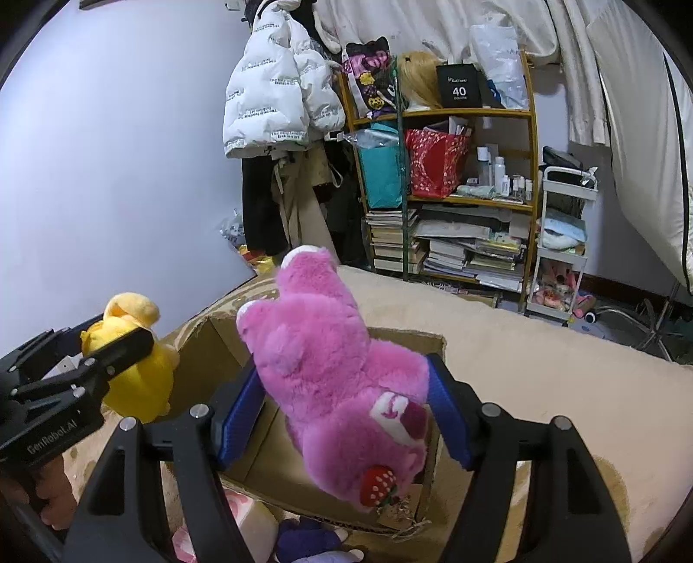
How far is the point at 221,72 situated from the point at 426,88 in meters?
1.01

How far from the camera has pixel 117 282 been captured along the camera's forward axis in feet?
2.81

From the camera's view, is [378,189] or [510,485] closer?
[510,485]

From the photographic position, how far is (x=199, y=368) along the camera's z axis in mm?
252

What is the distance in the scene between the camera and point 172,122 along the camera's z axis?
0.85m

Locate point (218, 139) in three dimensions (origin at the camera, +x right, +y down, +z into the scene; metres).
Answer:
(-0.610, -0.717, 1.043)

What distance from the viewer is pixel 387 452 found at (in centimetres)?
7.7

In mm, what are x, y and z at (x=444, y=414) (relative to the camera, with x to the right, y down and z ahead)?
(34, 44, 81)

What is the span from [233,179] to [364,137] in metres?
0.69

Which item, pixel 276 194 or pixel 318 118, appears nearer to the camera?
pixel 318 118

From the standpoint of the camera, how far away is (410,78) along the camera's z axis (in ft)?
2.35

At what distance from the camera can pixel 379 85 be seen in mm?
774

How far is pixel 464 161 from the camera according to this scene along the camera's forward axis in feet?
2.83

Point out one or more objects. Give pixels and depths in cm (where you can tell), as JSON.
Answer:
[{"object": "red strawberry", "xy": [379, 484], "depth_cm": 7.0}, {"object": "purple plush", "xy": [307, 541]}, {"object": "pink bear", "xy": [333, 368], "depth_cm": 9.1}]

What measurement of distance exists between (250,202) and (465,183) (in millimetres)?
884

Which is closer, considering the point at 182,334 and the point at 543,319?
the point at 182,334

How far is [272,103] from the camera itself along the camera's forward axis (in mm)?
696

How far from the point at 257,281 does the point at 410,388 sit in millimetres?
571
